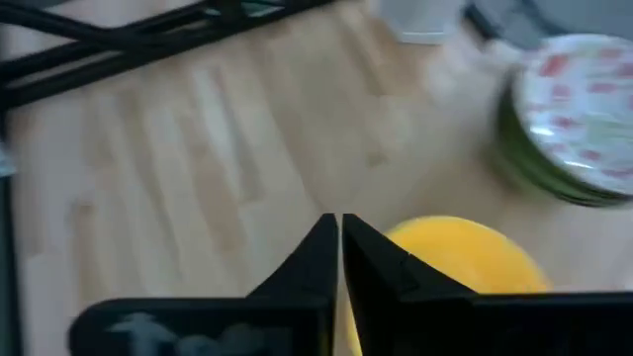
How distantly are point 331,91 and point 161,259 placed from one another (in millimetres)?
326

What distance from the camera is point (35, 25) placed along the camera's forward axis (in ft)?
1.292

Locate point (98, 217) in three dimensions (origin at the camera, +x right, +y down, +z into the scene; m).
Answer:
(-0.286, 0.052, 0.421)

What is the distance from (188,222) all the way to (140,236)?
0.205 feet

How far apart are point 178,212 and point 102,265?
111mm

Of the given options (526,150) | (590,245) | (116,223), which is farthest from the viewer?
(116,223)

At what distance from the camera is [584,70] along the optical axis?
24.0 centimetres

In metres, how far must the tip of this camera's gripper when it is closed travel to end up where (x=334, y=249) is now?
0.031

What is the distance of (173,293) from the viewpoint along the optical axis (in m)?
0.386

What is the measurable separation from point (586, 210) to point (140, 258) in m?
0.470

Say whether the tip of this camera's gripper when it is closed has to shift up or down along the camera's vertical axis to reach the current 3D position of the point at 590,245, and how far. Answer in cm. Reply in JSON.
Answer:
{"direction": "down", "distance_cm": 3.6}

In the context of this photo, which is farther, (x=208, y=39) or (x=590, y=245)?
(x=208, y=39)

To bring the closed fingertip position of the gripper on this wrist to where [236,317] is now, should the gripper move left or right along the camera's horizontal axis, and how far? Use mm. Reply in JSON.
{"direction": "left", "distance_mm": 19}

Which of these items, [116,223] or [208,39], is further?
[208,39]

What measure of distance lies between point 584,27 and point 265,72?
508 mm

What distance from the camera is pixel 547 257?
0.251 metres

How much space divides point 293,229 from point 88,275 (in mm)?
259

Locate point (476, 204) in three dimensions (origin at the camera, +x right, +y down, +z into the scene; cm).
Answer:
(13.5, 2.2, 26.8)

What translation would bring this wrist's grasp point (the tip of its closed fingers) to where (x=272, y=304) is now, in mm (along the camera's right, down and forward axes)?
(-15, -5, -74)

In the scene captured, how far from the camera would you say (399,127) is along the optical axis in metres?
0.456

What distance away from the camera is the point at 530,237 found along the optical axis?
25.7 cm

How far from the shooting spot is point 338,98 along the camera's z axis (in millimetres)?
475

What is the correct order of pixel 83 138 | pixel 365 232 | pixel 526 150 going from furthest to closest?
pixel 83 138, pixel 526 150, pixel 365 232

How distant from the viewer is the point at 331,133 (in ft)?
1.492

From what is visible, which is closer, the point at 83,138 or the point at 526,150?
the point at 526,150

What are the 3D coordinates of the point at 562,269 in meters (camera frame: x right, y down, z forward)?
(0.193, 0.071, 0.248)

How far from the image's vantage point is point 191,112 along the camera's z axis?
0.474 metres
